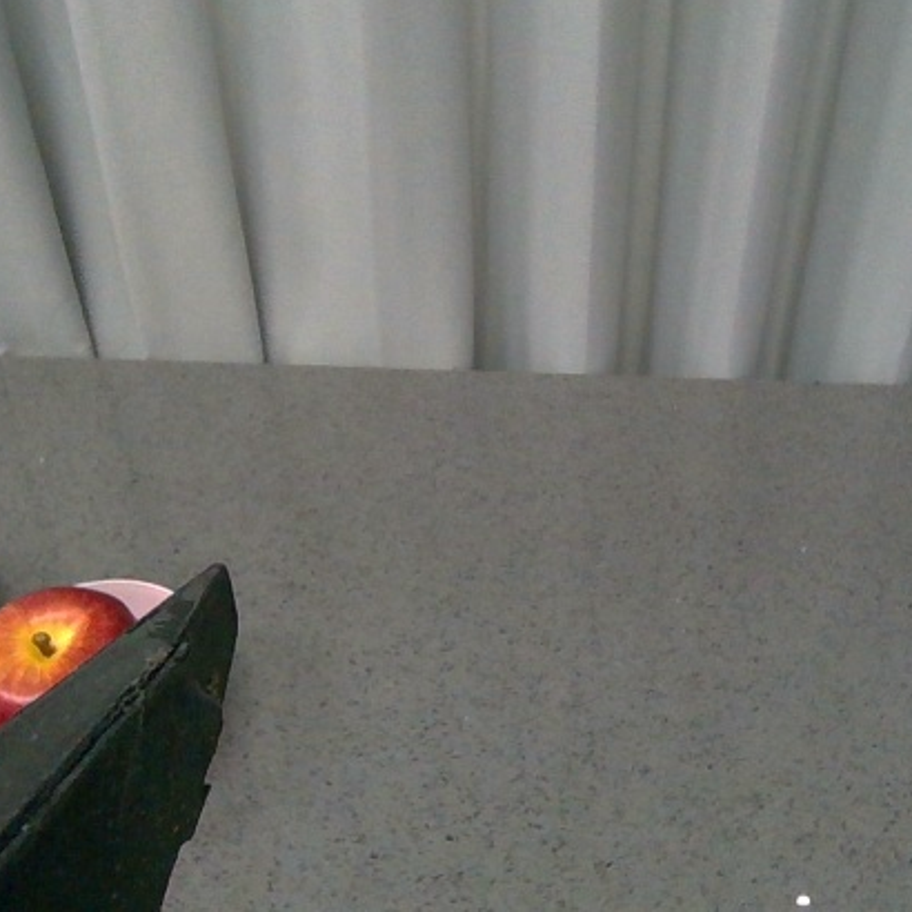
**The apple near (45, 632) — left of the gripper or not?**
yes

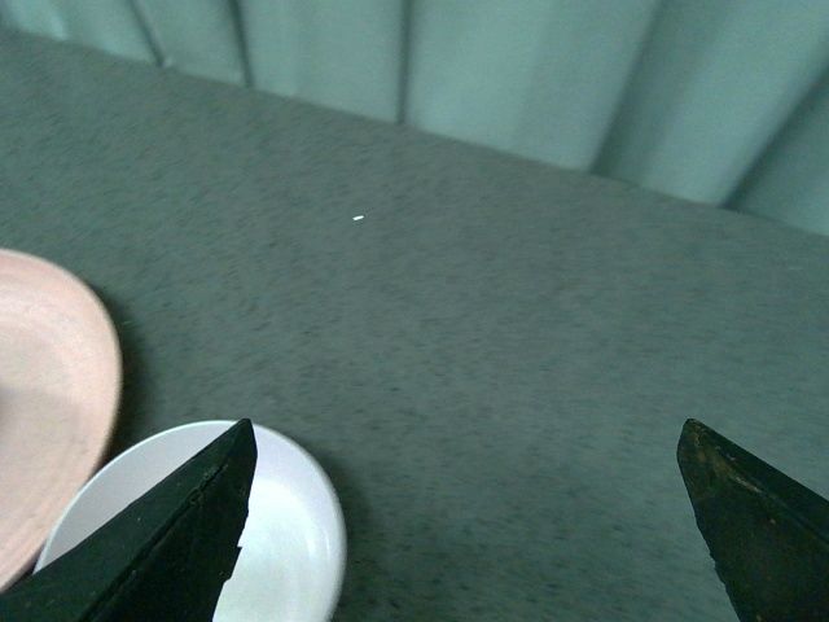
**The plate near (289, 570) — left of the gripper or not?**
yes

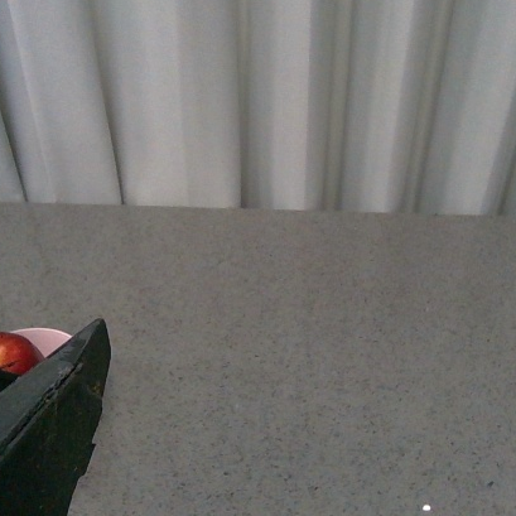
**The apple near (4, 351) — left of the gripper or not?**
yes

